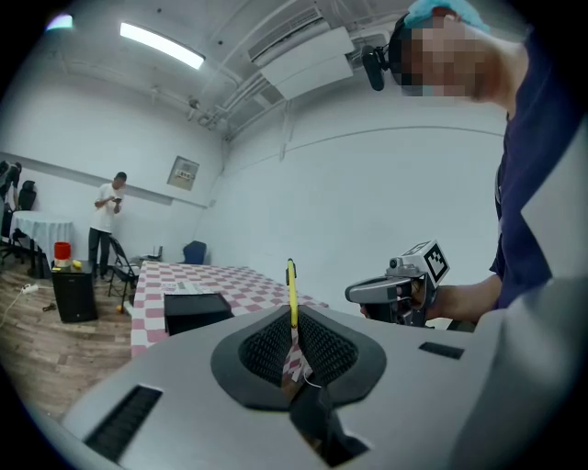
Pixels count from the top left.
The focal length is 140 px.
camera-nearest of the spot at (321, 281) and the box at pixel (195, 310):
the box at pixel (195, 310)
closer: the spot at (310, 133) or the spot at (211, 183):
the spot at (310, 133)
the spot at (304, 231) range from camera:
112.7 cm
